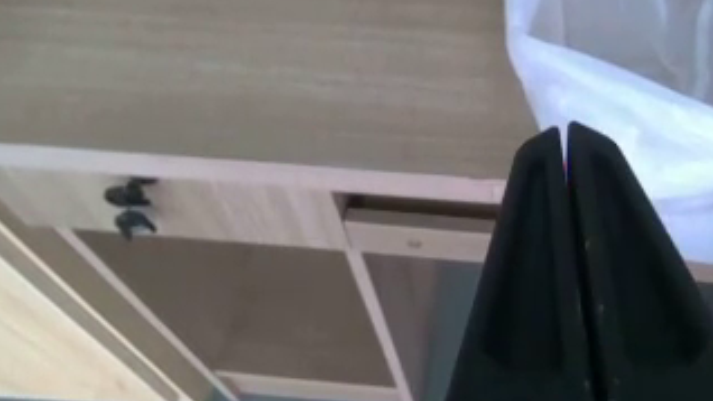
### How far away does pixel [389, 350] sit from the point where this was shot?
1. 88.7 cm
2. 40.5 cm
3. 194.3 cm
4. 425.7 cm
1

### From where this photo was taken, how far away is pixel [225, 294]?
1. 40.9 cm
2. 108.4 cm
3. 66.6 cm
2

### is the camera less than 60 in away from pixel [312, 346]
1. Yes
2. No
1

